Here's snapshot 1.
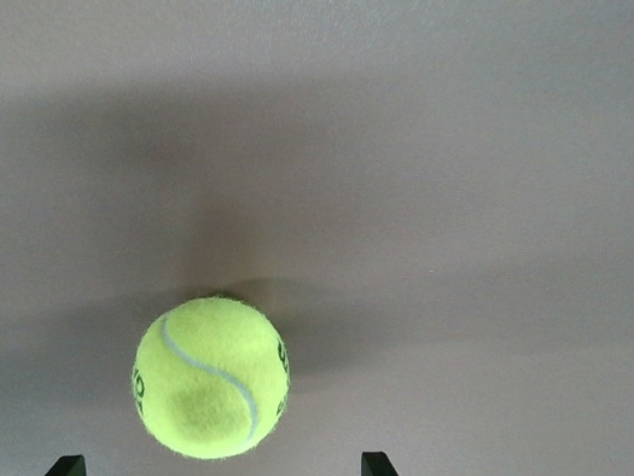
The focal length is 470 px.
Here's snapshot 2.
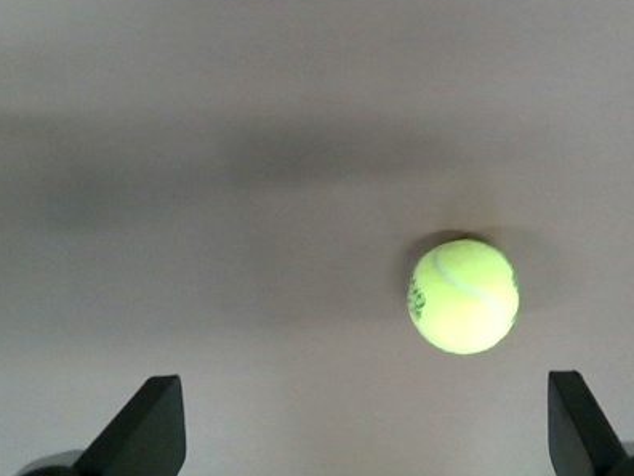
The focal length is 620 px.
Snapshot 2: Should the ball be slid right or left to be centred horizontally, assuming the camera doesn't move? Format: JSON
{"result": "left"}
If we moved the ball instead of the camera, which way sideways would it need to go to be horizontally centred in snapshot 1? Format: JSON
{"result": "right"}
